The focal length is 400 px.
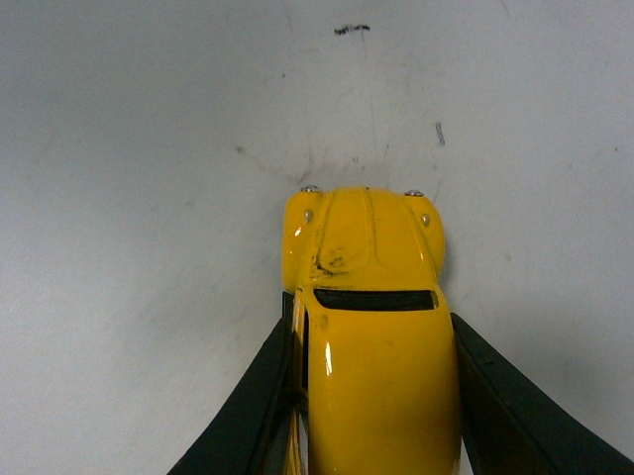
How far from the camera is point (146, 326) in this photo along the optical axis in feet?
0.38

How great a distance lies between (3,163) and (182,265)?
6.5cm

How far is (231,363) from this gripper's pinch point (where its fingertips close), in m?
0.04

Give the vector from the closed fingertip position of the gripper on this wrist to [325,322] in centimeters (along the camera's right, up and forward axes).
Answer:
(-0.6, 0.5, -1.3)

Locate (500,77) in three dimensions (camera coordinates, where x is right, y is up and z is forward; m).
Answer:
(0.071, 0.064, 0.151)

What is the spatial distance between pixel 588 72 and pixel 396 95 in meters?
0.08

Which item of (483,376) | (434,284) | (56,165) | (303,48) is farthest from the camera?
(303,48)

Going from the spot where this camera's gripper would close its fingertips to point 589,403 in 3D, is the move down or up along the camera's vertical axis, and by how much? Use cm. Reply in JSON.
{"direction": "down", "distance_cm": 3.0}

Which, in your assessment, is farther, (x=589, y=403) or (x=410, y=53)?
(x=410, y=53)

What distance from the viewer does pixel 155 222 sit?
12.1 cm

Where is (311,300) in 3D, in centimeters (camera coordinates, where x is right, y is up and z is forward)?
(-0.1, -1.3, 9.2)

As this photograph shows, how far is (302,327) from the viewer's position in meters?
0.09

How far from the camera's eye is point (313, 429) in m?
0.08

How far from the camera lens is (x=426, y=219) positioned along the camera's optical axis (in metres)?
0.12

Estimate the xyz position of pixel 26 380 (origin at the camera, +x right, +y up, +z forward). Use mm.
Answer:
(-81, -38, 108)

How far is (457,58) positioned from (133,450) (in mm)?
171

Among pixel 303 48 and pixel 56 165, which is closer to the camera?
pixel 56 165

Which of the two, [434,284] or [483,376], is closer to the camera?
[483,376]

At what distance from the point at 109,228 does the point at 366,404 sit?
0.09m

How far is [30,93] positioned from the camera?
12.8cm

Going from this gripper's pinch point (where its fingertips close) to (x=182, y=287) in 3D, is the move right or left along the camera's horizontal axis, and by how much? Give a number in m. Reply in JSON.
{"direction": "left", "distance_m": 0.049}

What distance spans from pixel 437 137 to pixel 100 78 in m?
0.12

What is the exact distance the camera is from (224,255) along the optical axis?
0.12m

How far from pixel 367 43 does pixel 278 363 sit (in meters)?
0.12

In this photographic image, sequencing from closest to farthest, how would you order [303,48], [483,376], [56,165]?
[483,376], [56,165], [303,48]

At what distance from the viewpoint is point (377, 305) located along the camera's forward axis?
0.298ft

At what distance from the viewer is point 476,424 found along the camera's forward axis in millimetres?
76
